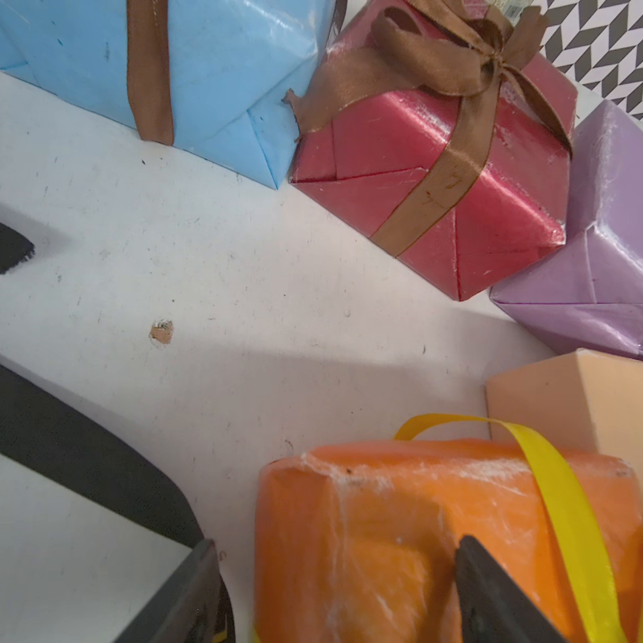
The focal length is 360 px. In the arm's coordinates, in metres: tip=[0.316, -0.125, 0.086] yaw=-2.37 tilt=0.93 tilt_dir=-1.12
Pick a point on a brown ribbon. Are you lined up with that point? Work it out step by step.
Brown ribbon: at (443, 60)
Where the gripper would land if lowered vertically: (311, 540)
Error right in the image ≈ 0.047 m
Error up in the image ≈ 0.168 m
Image right, in the arm's axes = (cos(yaw), sin(yaw)) = (cos(-2.37), sin(-2.37)) = (-0.717, -0.697)
Image up, in the arm's axes = (-sin(yaw), cos(yaw)) = (0.697, -0.717)
Move = error right × image right + error up × image up = 0.047 × (-0.717, -0.697) + 0.168 × (0.697, -0.717) = (0.083, -0.153) m
New position = tip + move = (0.316, -0.125) + (0.083, -0.153) = (0.399, -0.278) m
Length of the move = √(0.083² + (-0.153)²) = 0.174 m
Lined up (within 0.02 m)? 0.174 ≥ 0.02, so no
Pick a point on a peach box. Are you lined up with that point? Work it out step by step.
Peach box: at (610, 407)
Where the gripper would land if lowered vertically: (311, 540)
Error right in the image ≈ 0.160 m
Error up in the image ≈ 0.048 m
Image right, in the arm's axes = (cos(yaw), sin(yaw)) = (cos(-2.37), sin(-2.37)) = (-0.717, -0.697)
Image up, in the arm's axes = (-sin(yaw), cos(yaw)) = (0.697, -0.717)
Move = error right × image right + error up × image up = 0.160 × (-0.717, -0.697) + 0.048 × (0.697, -0.717) = (-0.081, -0.146) m
New position = tip + move = (0.316, -0.125) + (-0.081, -0.146) = (0.235, -0.271) m
Length of the move = √((-0.081)² + (-0.146)²) = 0.167 m
Lined up (within 0.02 m)? 0.167 ≥ 0.02, so no
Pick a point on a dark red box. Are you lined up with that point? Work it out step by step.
Dark red box: at (515, 211)
Where the gripper would land if lowered vertically: (311, 540)
Error right in the image ≈ 0.102 m
Error up in the image ≈ 0.128 m
Image right, in the arm's axes = (cos(yaw), sin(yaw)) = (cos(-2.37), sin(-2.37)) = (-0.717, -0.697)
Image up, in the arm's axes = (-sin(yaw), cos(yaw)) = (0.697, -0.717)
Move = error right × image right + error up × image up = 0.102 × (-0.717, -0.697) + 0.128 × (0.697, -0.717) = (0.016, -0.163) m
New position = tip + move = (0.316, -0.125) + (0.016, -0.163) = (0.332, -0.288) m
Length of the move = √(0.016² + (-0.163)²) = 0.164 m
Lined up (within 0.02 m)? 0.164 ≥ 0.02, so no
